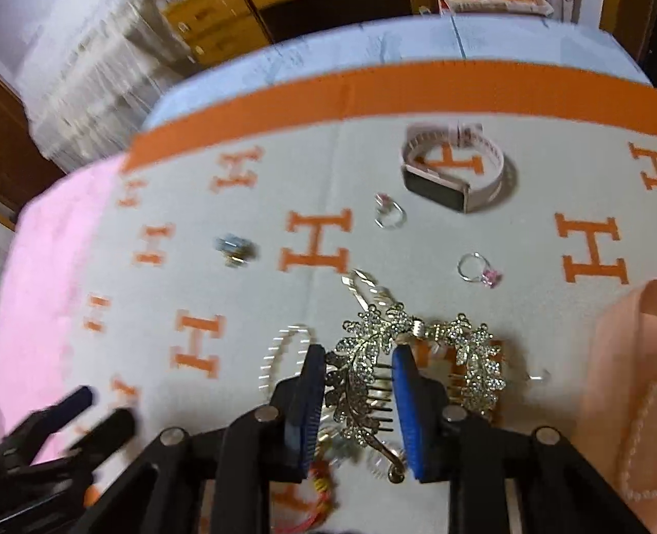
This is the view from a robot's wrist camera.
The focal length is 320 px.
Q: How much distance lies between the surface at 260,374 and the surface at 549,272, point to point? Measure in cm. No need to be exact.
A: 18 cm
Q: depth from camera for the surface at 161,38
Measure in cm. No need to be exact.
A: 87 cm
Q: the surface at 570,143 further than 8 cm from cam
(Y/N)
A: Y
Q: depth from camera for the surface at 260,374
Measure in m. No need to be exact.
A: 0.18 m
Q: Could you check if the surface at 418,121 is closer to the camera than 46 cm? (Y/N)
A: Y
